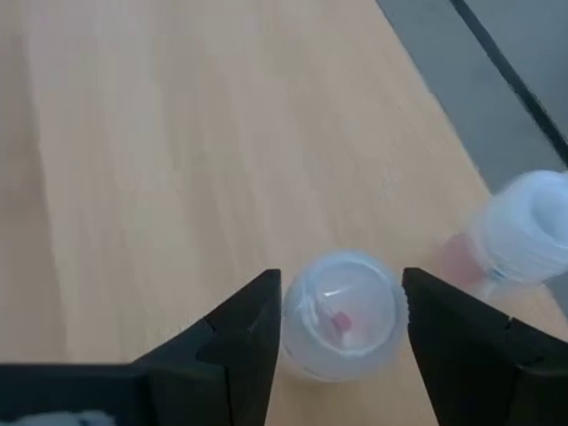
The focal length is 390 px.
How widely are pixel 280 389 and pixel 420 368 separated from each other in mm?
67

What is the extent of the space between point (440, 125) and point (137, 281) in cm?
16.5

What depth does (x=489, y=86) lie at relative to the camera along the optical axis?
4.827 feet

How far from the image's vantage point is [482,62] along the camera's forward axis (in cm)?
152.8

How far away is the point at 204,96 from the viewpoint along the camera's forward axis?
19.7cm

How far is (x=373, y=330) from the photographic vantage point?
0.095 metres

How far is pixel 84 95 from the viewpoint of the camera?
0.627ft

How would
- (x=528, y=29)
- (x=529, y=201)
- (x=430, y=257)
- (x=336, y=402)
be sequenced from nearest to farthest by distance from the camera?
(x=529, y=201), (x=336, y=402), (x=430, y=257), (x=528, y=29)

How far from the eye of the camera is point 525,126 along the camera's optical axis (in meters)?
1.399

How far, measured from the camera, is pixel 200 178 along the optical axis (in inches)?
6.99

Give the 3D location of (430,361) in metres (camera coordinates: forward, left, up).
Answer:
(0.086, -0.033, -0.033)

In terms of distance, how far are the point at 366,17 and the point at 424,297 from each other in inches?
7.89

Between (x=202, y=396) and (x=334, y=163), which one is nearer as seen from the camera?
(x=202, y=396)

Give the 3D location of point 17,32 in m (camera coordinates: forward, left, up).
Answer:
(0.262, 0.173, 0.118)

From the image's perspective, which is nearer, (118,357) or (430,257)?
(118,357)

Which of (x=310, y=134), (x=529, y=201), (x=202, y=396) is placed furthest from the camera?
(x=310, y=134)

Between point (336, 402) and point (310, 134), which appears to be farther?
point (310, 134)

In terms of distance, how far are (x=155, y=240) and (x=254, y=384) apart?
0.337ft

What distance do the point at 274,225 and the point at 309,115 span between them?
0.208 ft

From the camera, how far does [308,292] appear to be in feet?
0.323

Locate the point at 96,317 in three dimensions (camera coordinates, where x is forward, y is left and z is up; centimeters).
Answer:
(14.8, 7.0, -3.9)

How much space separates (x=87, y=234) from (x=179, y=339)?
11.5cm

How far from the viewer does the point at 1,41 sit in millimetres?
257
